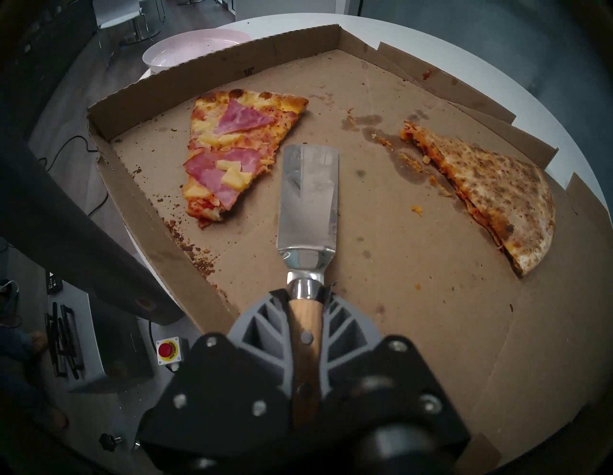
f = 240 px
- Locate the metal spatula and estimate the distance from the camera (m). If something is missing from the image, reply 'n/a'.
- column 308, row 198, 0.145 m
